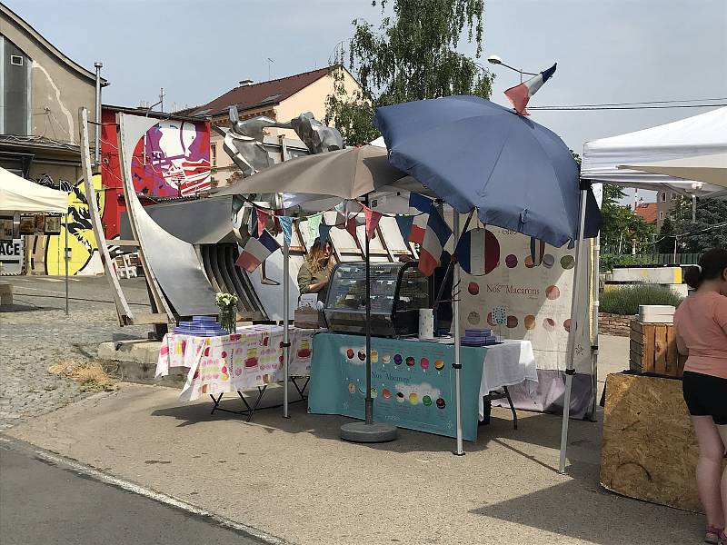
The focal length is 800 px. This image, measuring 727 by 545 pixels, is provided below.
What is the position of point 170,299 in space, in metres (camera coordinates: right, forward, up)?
(-2.55, 10.57, -0.35)

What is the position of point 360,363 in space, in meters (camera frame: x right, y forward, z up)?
(-0.03, 7.94, -0.91)

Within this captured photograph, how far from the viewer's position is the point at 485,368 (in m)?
7.07

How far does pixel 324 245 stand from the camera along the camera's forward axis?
10.0 m

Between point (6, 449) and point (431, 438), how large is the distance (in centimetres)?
386

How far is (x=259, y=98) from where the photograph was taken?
1779 inches

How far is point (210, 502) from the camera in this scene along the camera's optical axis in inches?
219

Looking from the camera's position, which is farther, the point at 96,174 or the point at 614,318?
the point at 96,174

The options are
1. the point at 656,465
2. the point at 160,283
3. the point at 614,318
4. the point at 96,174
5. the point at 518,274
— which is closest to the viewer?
the point at 656,465

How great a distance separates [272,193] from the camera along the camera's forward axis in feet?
25.0

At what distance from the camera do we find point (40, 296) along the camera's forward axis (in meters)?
20.9

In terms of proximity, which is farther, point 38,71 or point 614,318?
point 38,71

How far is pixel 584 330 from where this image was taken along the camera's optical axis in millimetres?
8180

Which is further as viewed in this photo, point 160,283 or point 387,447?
point 160,283

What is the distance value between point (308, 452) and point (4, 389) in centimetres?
496

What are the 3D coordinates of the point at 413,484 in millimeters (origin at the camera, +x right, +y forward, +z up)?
(368, 5949, -1577)

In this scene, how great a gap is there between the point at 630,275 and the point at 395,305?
45.9 feet

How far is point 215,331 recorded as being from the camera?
8008 mm

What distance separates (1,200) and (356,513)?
42.8 feet

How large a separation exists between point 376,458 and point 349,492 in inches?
38.6

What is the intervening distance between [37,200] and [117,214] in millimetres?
13830

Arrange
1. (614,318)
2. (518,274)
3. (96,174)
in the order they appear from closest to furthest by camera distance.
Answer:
(518,274) < (614,318) < (96,174)

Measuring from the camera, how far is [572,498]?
5.62 metres
